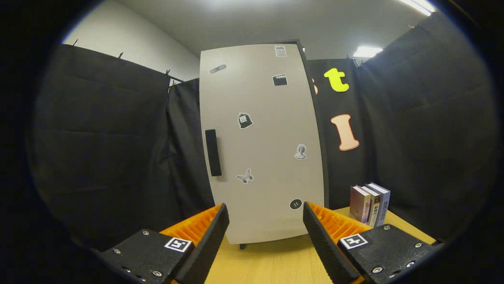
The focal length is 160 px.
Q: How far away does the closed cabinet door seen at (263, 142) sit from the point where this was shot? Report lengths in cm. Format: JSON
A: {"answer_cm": 36}
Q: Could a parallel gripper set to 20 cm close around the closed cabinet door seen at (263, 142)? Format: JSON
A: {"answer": false}
